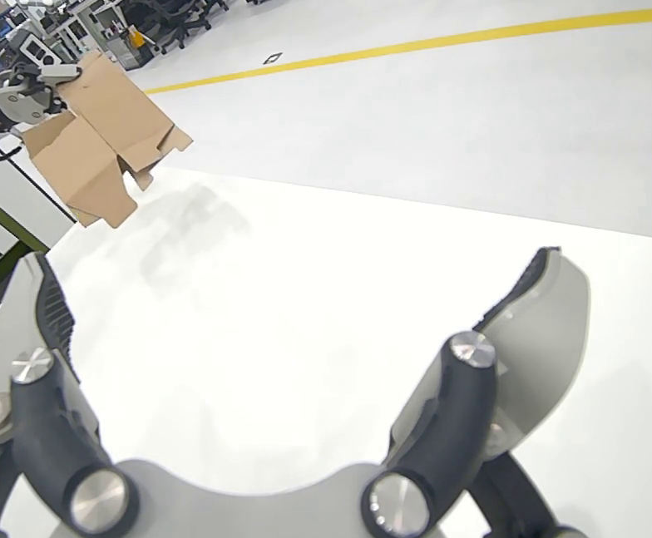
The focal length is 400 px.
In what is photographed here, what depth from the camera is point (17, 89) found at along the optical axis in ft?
1.39

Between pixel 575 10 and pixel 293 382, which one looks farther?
pixel 575 10

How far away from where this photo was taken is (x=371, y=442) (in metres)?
0.30

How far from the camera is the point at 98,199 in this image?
16.29 inches

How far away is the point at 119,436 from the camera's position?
0.39 metres

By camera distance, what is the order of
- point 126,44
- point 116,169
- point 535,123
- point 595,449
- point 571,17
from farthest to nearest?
point 126,44
point 571,17
point 535,123
point 116,169
point 595,449

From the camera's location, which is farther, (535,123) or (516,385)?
(535,123)

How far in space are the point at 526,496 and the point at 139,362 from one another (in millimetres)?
437

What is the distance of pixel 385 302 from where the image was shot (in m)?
0.37

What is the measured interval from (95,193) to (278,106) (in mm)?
1849

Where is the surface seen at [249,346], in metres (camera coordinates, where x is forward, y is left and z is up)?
(0.393, 0.076, -0.074)

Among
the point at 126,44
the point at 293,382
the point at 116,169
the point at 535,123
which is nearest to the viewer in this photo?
the point at 293,382

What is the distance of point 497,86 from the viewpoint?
1.48m

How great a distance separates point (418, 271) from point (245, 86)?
2.42 meters

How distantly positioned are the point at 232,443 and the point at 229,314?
0.440 feet

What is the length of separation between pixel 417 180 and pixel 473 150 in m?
0.20

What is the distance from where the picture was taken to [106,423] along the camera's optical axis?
1.316ft

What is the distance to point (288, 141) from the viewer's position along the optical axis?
1.81 m

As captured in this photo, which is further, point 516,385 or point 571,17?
point 571,17

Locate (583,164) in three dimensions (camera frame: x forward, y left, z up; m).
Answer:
(1.140, -0.718, 0.295)

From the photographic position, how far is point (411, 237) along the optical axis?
1.297ft

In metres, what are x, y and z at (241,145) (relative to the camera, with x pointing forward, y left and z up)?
(1.962, 0.438, 0.652)

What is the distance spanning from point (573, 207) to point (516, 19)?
3.728ft
